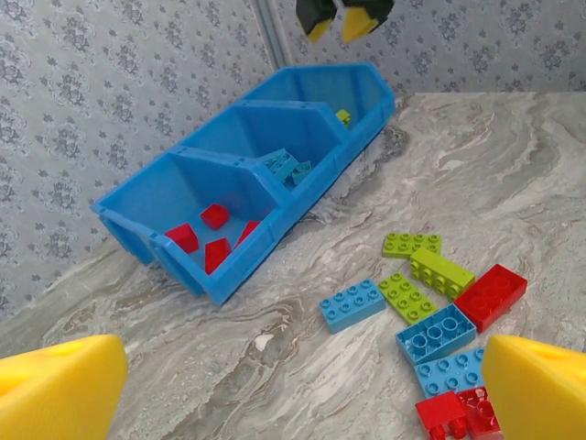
Looking at this photo directly, which side of the picture is the red lego located at (x=499, y=289) on, right or left? -> Right.
Would shifting the gripper to the right, as the camera sees it, shrink its sideways misalignment with the red lego located at (x=499, y=289)? -> Yes.
